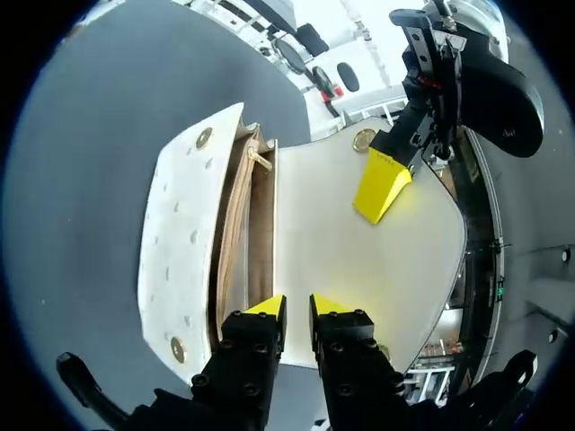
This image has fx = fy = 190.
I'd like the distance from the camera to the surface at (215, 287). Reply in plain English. Looking through the camera, the surface at (215, 287) is about 11.7 centimeters away.
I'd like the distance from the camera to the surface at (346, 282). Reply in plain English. Looking through the camera, the surface at (346, 282) is about 11.8 centimeters away.
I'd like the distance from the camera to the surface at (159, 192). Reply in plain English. Looking through the camera, the surface at (159, 192) is about 16.0 centimeters away.
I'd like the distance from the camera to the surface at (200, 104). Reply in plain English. Looking through the camera, the surface at (200, 104) is about 24.1 centimeters away.
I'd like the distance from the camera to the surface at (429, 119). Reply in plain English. Looking through the camera, the surface at (429, 119) is about 8.2 centimeters away.
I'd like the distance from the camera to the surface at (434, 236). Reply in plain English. Looking through the camera, the surface at (434, 236) is about 8.6 centimeters away.
